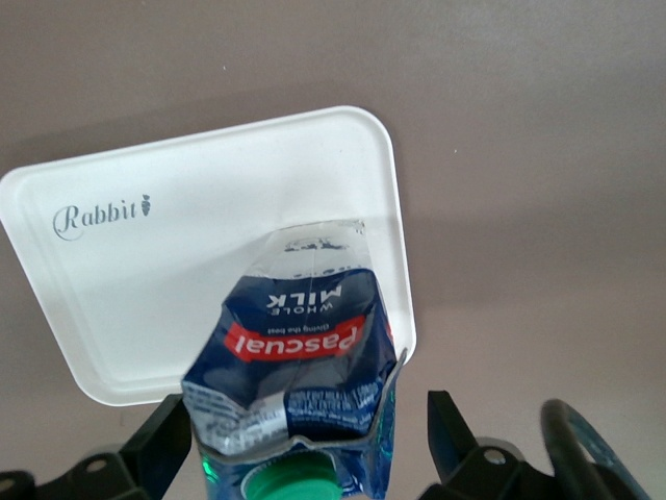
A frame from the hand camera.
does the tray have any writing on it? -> yes, there's a word printed near one of its corners.
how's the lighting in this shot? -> a bit dim, with soft shadows
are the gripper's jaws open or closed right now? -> they're open
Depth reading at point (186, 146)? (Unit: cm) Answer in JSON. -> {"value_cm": 29.2}
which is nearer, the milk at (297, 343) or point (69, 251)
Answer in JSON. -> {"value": "milk at (297, 343)"}
